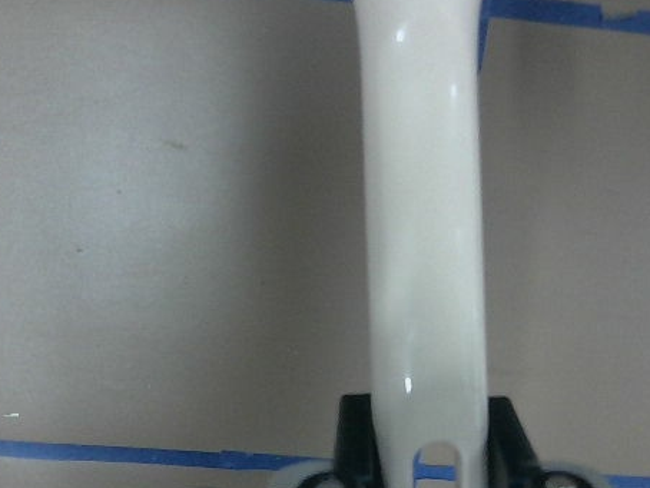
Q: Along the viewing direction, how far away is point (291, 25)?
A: about 300 mm
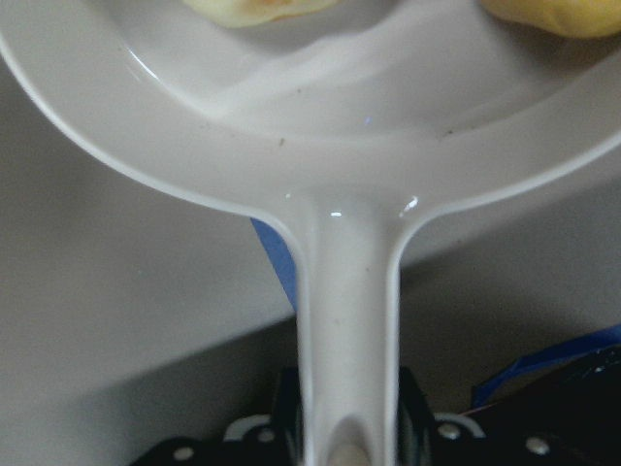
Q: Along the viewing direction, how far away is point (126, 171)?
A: about 141 mm
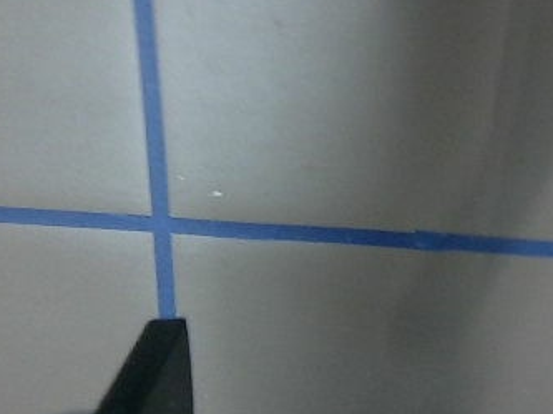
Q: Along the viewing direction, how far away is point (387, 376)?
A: about 455 mm
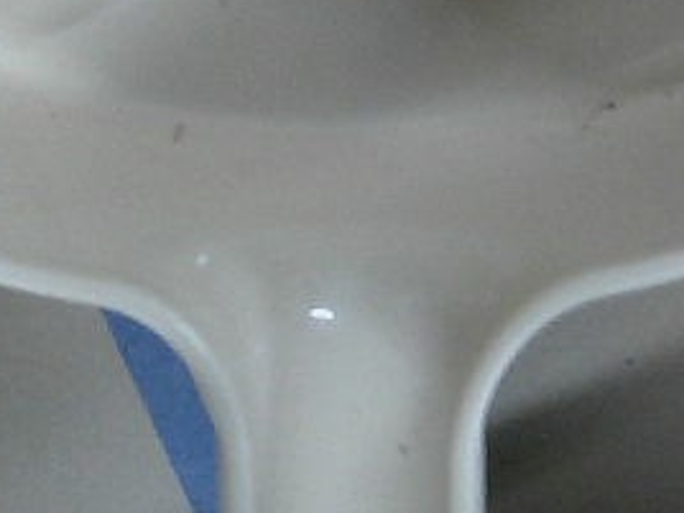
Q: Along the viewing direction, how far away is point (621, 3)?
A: about 183 mm
